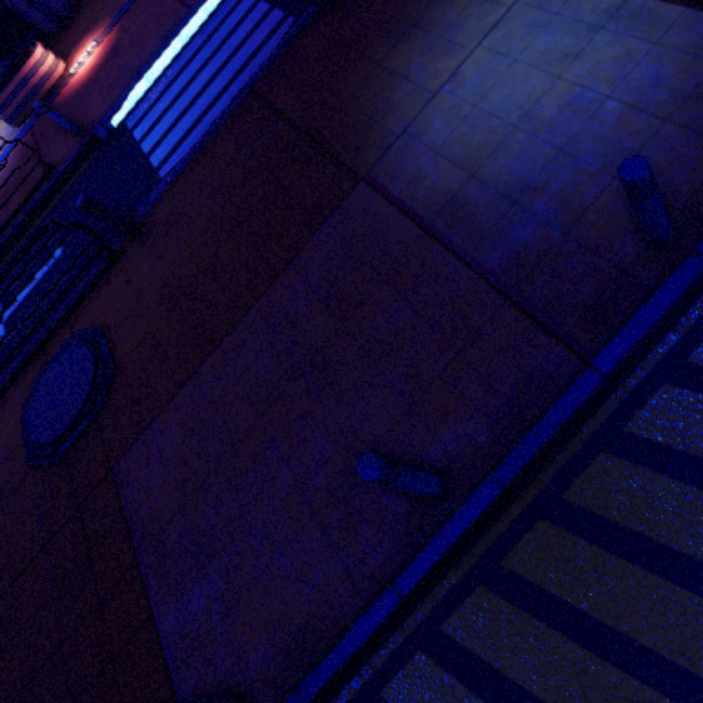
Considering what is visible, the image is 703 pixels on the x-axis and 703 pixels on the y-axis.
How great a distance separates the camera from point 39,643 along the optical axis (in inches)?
308

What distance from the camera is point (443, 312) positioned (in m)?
5.77

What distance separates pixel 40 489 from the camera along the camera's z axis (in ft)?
29.6

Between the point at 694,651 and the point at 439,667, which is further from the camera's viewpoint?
the point at 439,667

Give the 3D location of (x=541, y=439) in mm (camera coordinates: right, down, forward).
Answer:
(1583, 703, 4773)

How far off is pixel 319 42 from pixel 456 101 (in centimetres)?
344

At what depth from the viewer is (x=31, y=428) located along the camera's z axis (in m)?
9.58

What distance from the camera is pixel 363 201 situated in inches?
277

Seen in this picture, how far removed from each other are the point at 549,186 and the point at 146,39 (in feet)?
38.5

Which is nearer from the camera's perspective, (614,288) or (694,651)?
(694,651)

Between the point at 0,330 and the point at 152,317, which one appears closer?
the point at 152,317

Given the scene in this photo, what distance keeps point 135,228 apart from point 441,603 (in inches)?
303

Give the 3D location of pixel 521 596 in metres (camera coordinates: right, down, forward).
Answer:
(1.36, 1.88, 4.71)

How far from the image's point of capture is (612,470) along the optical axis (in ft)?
14.9

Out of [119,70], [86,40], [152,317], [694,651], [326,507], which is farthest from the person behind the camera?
[86,40]

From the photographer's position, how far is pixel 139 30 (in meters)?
13.8

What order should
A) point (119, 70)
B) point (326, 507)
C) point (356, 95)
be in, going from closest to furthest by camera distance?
point (326, 507)
point (356, 95)
point (119, 70)

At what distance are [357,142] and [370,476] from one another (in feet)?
15.7

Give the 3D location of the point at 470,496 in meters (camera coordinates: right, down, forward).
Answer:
(1.03, 1.19, 5.01)

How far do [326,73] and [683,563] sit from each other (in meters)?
7.68

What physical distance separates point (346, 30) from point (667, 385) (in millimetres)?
7146

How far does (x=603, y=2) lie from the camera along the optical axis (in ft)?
18.9

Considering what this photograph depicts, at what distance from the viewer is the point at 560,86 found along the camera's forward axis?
227 inches
